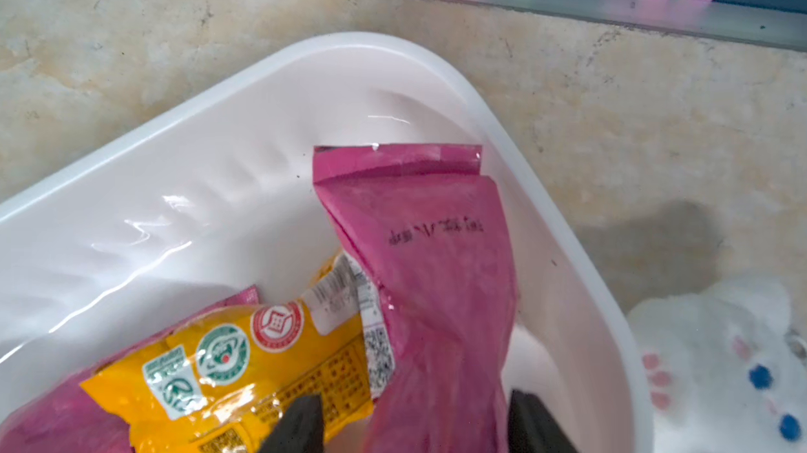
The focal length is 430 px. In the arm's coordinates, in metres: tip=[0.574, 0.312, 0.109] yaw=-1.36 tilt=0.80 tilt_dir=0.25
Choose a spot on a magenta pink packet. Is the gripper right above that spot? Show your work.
Magenta pink packet: at (433, 305)
Where the gripper would land: (399, 420)
Offset right in the picture ≈ 0.008 m
Offset up in the picture ≈ 0.023 m
Picture right, in the arm's axes = (cos(yaw), sin(yaw)) = (cos(-1.36), sin(-1.36)) = (0.209, -0.978)
Picture up, in the arm's axes = (-sin(yaw), cos(yaw)) = (0.978, 0.209)
Move = offset right × picture right + offset up × picture up = 0.008 × (0.209, -0.978) + 0.023 × (0.978, 0.209) = (0.024, -0.003) m
New position = tip + move = (0.574, 0.312) + (0.024, -0.003) = (0.598, 0.309) m
Length of the move = √(0.024² + (-0.003)²) = 0.024 m
Lined up (within 0.02 m)? 0.024 ≥ 0.02, so no
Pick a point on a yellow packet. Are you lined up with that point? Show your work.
Yellow packet: at (232, 399)
Where the gripper would land: (399, 420)
Offset right in the picture ≈ -0.048 m
Offset up in the picture ≈ 0.000 m
Picture right, in the arm's axes = (cos(yaw), sin(yaw)) = (cos(-1.36), sin(-1.36)) = (0.209, -0.978)
Picture up, in the arm's axes = (-sin(yaw), cos(yaw)) = (0.978, 0.209)
Move = offset right × picture right + offset up × picture up = -0.048 × (0.209, -0.978) + 0.000 × (0.978, 0.209) = (-0.010, 0.047) m
New position = tip + move = (0.574, 0.312) + (-0.010, 0.047) = (0.564, 0.359) m
Length of the move = √((-0.010)² + 0.047²) = 0.048 m
Lined up (within 0.02 m)? 0.048 ≥ 0.02, so no
